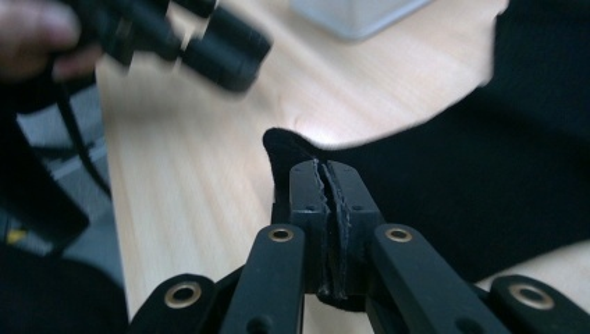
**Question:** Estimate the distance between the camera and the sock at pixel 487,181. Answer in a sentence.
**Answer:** The depth is 5.6 inches.

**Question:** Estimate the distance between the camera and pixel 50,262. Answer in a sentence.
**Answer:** The depth is 9.1 inches.

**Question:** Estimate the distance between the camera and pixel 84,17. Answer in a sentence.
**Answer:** The depth is 5.5 inches.

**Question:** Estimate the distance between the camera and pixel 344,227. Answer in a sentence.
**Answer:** The depth is 3.1 inches.

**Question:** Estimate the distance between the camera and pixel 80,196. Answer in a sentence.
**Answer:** The depth is 43.0 inches.

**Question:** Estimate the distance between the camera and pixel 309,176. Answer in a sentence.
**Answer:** The depth is 3.9 inches.

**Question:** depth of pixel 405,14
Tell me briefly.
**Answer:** Depth: 9.6 inches.

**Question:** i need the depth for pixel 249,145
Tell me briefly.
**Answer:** Looks like 7.6 inches.

